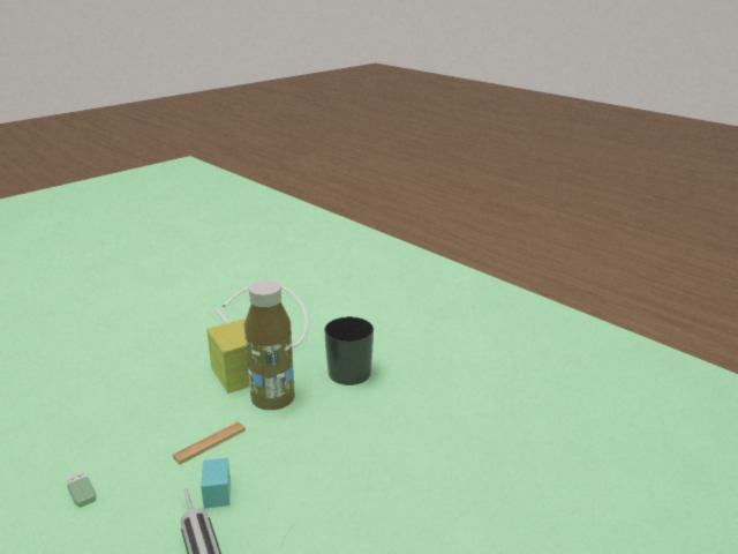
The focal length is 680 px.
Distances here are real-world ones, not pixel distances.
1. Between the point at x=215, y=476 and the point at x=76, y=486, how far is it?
5 inches
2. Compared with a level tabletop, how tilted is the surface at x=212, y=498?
90°
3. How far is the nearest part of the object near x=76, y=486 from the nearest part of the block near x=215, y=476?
3 inches
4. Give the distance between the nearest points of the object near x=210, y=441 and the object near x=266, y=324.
1 inch
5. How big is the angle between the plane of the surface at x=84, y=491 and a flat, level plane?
2°
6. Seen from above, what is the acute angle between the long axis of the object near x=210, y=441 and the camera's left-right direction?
43°
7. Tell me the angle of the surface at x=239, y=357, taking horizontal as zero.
90°
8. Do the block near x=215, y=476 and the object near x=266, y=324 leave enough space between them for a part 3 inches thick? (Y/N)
Y
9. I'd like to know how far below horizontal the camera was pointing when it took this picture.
27°
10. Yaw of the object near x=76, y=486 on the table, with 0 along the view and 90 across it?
36°
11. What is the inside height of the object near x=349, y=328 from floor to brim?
2 inches
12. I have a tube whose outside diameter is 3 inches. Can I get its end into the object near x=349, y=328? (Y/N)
N
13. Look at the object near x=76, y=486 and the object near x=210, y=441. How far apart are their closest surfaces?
3 inches
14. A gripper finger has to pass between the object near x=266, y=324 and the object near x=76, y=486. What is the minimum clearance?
6 inches
